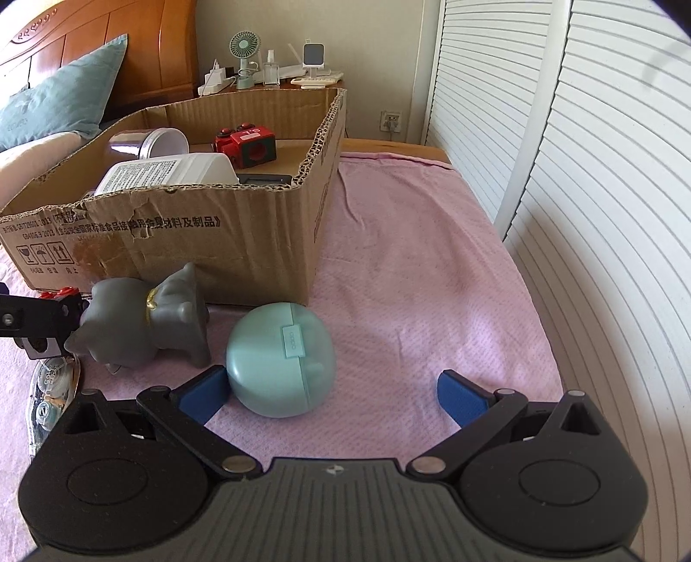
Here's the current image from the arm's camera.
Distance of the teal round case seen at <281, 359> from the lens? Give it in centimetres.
approximately 11.8 cm
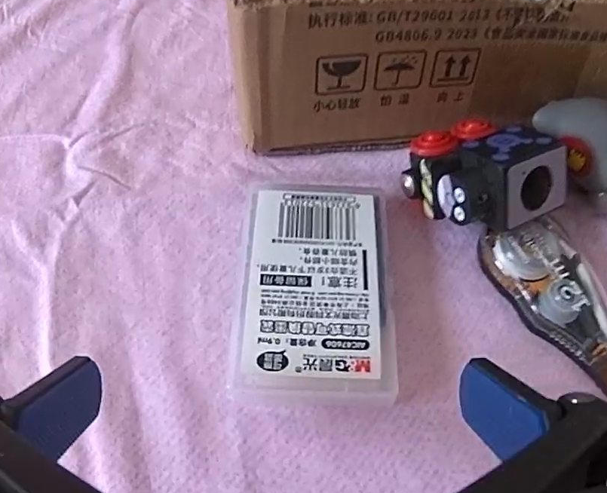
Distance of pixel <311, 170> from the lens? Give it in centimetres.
approximately 24.0 cm
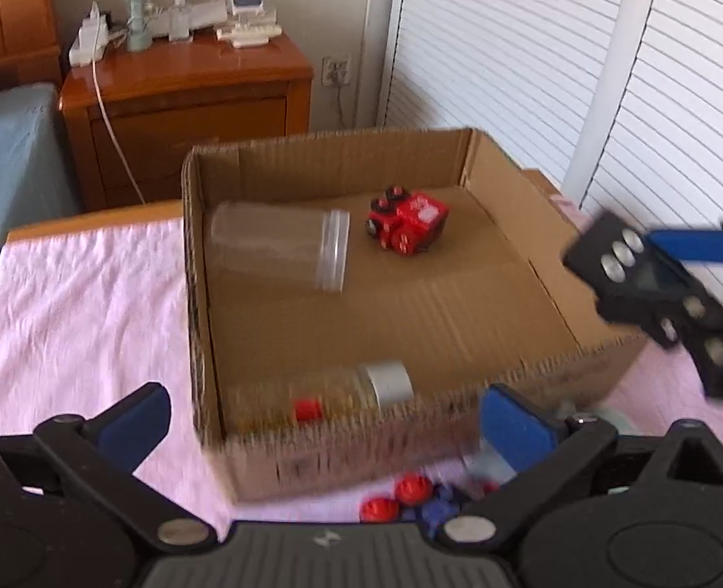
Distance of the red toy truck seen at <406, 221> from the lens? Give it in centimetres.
approximately 36.0 cm
